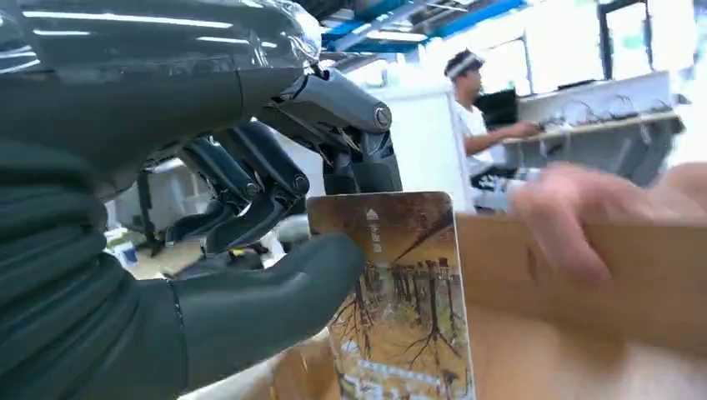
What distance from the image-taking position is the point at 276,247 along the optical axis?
611 millimetres

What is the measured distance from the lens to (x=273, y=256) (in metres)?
0.586

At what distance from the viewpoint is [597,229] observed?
151 millimetres

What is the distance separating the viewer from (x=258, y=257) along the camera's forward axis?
55.1 centimetres

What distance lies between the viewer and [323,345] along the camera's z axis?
21.0 cm

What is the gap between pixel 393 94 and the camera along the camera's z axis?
40.1 cm

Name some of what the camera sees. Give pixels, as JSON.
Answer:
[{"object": "card", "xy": [392, 292]}]

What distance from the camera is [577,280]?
15.9cm
